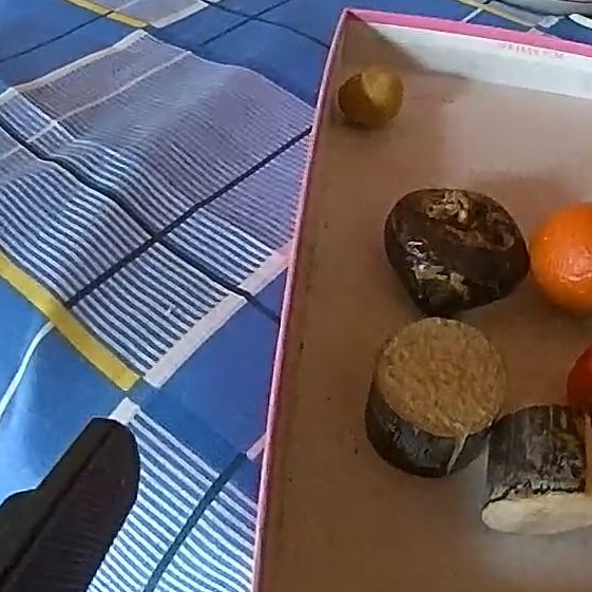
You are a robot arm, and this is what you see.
If the dark brown fruit seen at (x=455, y=249) gets towed away from the middle of the image, which side goes last, right or left? Left
A horizontal line sweeps up the photo from the bottom edge. Which of the dark brown fruit seen at (x=455, y=249) or the small yellow-green fruit seen at (x=368, y=99) does it touch first? The dark brown fruit
If a horizontal line sweeps down the photo from its top edge, which would it touch first, the small yellow-green fruit seen at (x=368, y=99) or the dark brown fruit seen at (x=455, y=249)? The small yellow-green fruit
